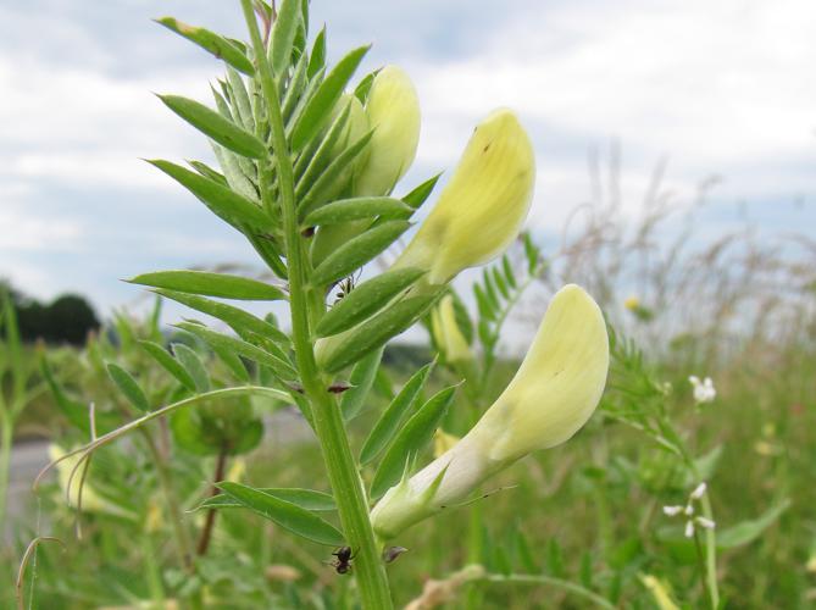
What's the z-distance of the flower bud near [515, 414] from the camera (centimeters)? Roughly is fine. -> approx. 13 centimeters
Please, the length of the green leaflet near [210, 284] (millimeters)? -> approx. 14 millimeters
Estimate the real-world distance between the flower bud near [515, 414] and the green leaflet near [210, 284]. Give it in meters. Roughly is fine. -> approx. 0.03 meters
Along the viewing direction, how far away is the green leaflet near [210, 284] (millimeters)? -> approx. 121 millimeters
